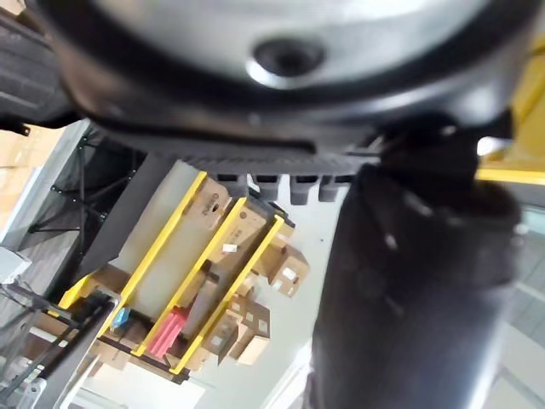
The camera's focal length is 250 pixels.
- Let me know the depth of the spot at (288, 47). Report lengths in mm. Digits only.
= 43
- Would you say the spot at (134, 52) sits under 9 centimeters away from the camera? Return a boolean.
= True
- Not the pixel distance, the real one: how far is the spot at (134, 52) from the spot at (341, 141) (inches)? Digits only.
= 1.6
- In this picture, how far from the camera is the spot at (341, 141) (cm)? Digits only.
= 5.6
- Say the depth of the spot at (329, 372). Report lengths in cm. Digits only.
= 6.2
